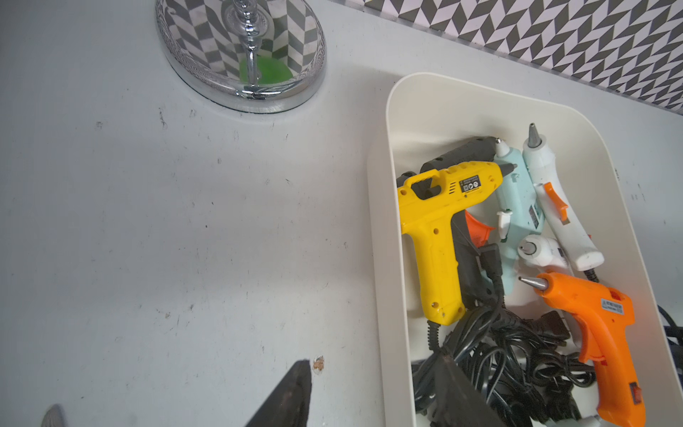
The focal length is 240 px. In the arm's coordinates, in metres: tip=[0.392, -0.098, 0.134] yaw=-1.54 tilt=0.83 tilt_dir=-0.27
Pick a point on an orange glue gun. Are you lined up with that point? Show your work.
Orange glue gun: at (598, 306)
Spot straight below the gripper: (309, 327)
Error right in the image ≈ 0.232 m
Error up in the image ≈ 0.015 m
Image right, in the arm's axes = (cos(yaw), sin(yaw)) = (cos(-1.54), sin(-1.54)) = (0.031, -1.000)
Image up, in the arm's axes = (-sin(yaw), cos(yaw)) = (1.000, 0.031)
Move = error right × image right + error up × image up = 0.232 × (0.031, -1.000) + 0.015 × (1.000, 0.031) = (0.022, -0.232) m
New position = tip + move = (0.392, -0.098) + (0.022, -0.232) = (0.414, -0.330) m
Distance to move = √(0.022² + (-0.232)²) = 0.233 m
Lined up (within 0.02 m)? 0.233 ≥ 0.02, so no
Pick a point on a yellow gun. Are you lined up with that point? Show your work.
Yellow gun: at (470, 180)
Spot straight below the gripper: (309, 327)
Error right in the image ≈ 0.128 m
Error up in the image ≈ 0.115 m
Image right, in the arm's axes = (cos(yaw), sin(yaw)) = (cos(-1.54), sin(-1.54)) = (0.031, -1.000)
Image up, in the arm's axes = (-sin(yaw), cos(yaw)) = (1.000, 0.031)
Move = error right × image right + error up × image up = 0.128 × (0.031, -1.000) + 0.115 × (1.000, 0.031) = (0.119, -0.124) m
New position = tip + move = (0.392, -0.098) + (0.119, -0.124) = (0.511, -0.222) m
Distance to move = √(0.119² + (-0.124)²) = 0.172 m
Lined up (within 0.02 m)? 0.172 ≥ 0.02, so no
